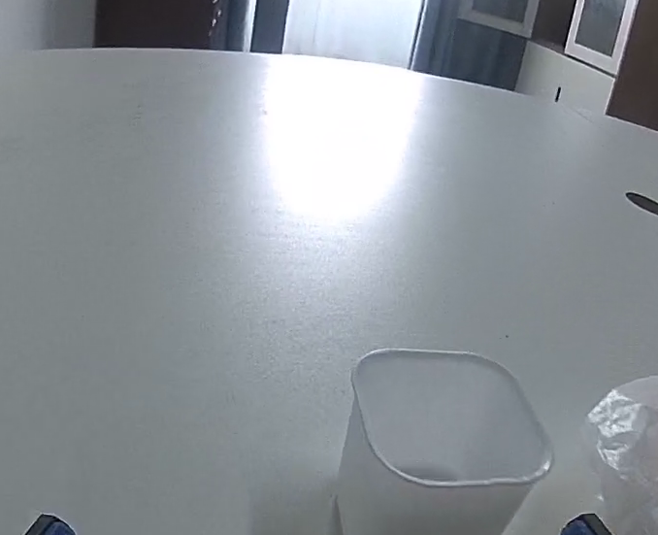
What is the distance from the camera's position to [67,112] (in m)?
0.586

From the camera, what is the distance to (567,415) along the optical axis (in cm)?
27.7

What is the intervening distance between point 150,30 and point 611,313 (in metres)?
2.137

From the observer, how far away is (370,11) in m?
3.160

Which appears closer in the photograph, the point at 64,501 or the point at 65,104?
the point at 64,501

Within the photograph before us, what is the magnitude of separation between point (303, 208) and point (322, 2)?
3055 mm

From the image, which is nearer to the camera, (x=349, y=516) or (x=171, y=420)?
(x=349, y=516)

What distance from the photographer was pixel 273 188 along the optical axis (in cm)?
45.7

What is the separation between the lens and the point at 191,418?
0.779ft

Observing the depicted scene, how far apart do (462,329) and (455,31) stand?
2972mm

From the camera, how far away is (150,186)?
43.4 centimetres

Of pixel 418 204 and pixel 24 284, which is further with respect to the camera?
pixel 418 204

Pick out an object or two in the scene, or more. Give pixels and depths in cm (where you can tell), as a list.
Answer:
- white plastic cup (439,464)
- white table (16,298): 29.1 cm

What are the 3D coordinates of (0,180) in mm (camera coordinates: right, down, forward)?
(-258, -78, 420)

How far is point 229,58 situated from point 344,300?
685 mm

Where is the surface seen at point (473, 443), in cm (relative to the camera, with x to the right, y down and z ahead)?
(5.1, 6.1, 19.9)

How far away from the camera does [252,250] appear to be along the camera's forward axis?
367 millimetres

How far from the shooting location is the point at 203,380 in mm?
260
